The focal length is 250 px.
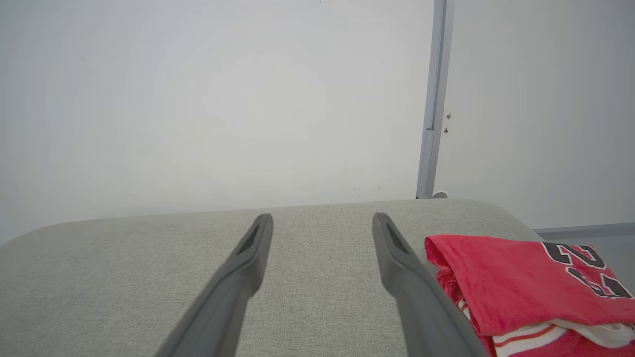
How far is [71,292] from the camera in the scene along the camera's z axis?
1.082ft

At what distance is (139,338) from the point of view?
0.259 meters

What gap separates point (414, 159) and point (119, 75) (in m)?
0.716

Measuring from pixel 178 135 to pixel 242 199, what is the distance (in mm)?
223

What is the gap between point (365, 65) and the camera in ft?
1.742

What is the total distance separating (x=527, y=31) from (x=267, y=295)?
73.2 centimetres

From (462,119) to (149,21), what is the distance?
719 mm

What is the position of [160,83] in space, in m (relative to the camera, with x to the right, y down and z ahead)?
(-0.343, -0.209, 0.530)

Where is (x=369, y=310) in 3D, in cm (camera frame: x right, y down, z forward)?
(5.8, 14.3, 26.0)

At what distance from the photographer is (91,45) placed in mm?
483

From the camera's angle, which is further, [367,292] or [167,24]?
[167,24]

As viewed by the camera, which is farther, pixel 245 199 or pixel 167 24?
pixel 245 199

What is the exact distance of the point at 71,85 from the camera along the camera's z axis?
0.520 metres

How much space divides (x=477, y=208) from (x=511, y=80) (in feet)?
1.146

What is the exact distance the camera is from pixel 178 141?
59.1 cm

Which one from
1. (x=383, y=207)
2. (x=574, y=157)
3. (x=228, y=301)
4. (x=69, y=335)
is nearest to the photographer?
(x=228, y=301)

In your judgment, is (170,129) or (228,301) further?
(170,129)

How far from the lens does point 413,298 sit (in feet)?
0.216

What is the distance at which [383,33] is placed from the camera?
50.4cm

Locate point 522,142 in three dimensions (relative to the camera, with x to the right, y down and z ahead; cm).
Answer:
(53.0, -9.1, 60.9)

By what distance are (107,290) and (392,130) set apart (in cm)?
60.9

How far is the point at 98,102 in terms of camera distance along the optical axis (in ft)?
1.781

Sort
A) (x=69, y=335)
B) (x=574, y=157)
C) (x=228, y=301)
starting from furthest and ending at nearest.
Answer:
1. (x=574, y=157)
2. (x=69, y=335)
3. (x=228, y=301)
